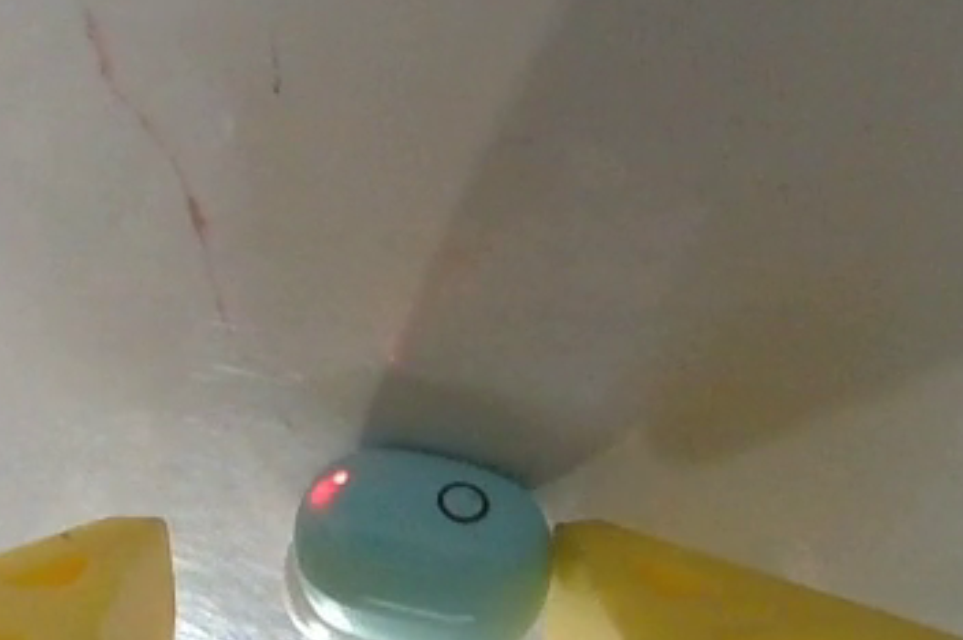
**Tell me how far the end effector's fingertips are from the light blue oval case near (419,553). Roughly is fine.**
1 cm.

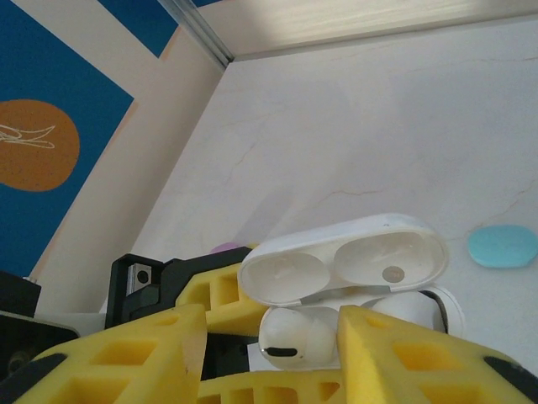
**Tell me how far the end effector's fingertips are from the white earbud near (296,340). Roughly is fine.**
1 cm.

